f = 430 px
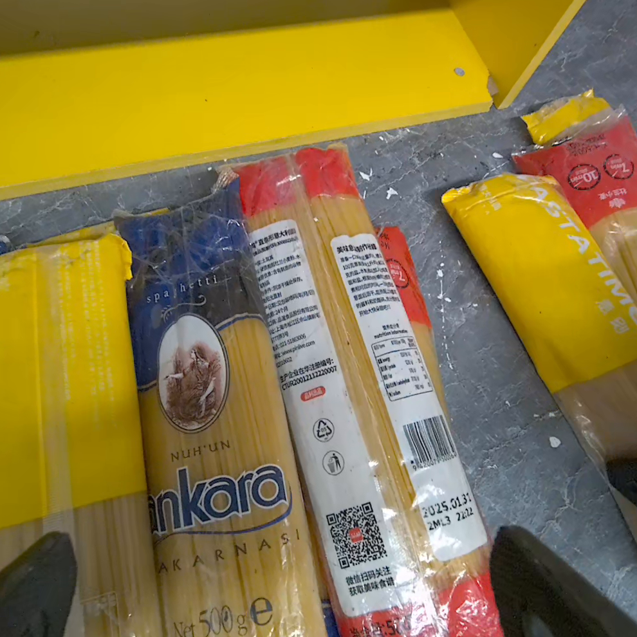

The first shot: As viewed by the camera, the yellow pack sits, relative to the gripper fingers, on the right.
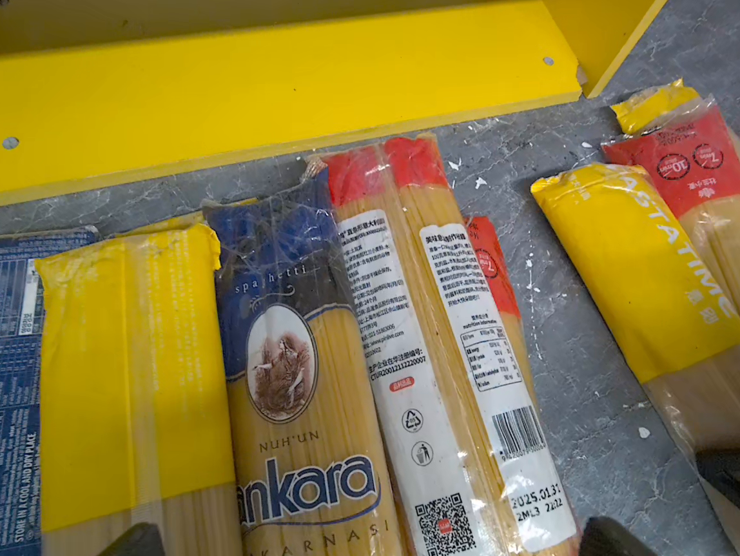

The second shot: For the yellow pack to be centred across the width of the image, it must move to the left.
